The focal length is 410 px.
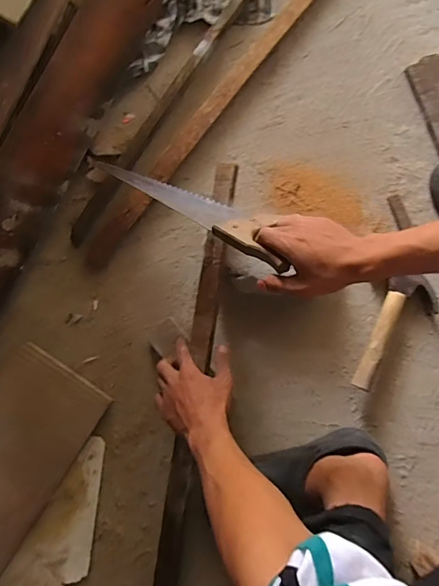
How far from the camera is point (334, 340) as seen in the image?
70.3 cm

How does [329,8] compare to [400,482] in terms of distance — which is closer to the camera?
[400,482]

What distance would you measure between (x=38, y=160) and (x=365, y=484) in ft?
2.30

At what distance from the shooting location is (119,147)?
731mm

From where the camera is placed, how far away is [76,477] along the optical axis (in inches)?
27.42

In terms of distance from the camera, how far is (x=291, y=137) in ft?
2.40

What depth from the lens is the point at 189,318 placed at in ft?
2.34

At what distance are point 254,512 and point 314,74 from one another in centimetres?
73.0

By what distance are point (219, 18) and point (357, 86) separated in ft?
1.00

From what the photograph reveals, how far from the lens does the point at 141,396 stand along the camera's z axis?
2.312 ft

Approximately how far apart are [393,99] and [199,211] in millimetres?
466

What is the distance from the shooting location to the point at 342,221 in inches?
28.15

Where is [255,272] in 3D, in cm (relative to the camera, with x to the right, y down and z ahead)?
(5.7, -3.5, 63.6)

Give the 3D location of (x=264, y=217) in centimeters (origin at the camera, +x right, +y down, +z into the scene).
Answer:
(5.9, -10.1, 52.5)

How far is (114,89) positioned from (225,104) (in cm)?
21.2

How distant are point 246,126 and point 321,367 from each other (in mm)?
457

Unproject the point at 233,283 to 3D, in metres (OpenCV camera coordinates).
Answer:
(0.024, -0.020, 0.706)

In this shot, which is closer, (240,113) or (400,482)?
(400,482)

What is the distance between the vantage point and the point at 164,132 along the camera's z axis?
712mm

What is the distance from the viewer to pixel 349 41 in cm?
74.3
